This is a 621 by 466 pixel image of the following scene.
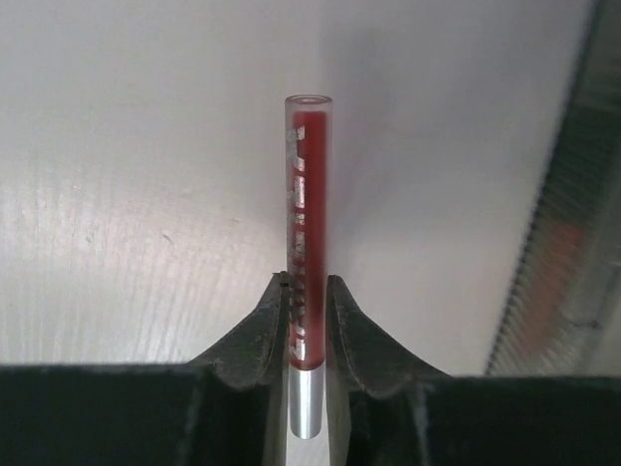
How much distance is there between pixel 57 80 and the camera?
0.135 metres

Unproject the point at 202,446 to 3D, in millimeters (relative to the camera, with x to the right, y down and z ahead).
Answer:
(-9, 18, 37)

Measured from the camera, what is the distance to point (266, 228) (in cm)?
16.2

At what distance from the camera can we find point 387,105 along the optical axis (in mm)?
143

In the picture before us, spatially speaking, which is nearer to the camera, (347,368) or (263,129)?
(347,368)

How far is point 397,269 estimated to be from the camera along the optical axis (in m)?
0.173

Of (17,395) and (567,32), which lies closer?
(17,395)

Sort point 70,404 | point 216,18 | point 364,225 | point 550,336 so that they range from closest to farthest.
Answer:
point 70,404
point 216,18
point 364,225
point 550,336

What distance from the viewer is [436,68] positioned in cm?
13.8

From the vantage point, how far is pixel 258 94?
0.139 m

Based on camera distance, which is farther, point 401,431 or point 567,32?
point 567,32

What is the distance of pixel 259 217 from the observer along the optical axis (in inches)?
6.28

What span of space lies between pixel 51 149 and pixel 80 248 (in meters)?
0.038

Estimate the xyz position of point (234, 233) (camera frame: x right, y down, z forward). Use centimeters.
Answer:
(-2.9, 0.0, 16.2)

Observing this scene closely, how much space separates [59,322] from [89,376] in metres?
0.170

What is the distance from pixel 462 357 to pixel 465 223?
0.070 metres

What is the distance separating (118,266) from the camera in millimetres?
166

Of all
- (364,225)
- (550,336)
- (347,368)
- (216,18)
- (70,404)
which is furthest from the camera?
(550,336)

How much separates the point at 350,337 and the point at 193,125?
9.1 centimetres

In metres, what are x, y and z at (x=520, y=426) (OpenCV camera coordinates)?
(0.015, 0.014, 0.031)

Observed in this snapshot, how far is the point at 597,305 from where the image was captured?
18.2 cm

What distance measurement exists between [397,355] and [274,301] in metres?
0.044
